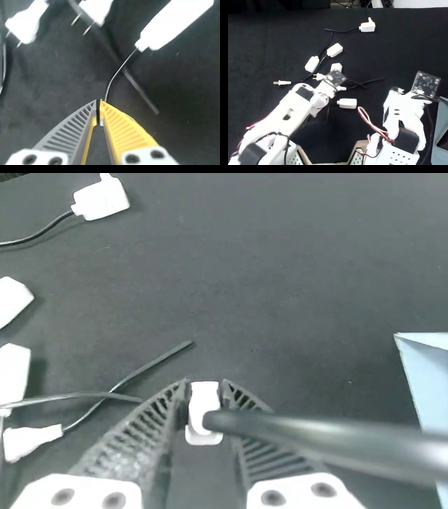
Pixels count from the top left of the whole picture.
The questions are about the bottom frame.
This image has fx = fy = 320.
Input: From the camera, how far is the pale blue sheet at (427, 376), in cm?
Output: 25.0
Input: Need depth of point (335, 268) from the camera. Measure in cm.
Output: 29.8
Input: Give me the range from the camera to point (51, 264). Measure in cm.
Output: 32.5
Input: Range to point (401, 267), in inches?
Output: 11.6
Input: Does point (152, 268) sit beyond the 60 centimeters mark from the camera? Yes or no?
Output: No.
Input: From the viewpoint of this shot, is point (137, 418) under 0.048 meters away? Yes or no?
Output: No.
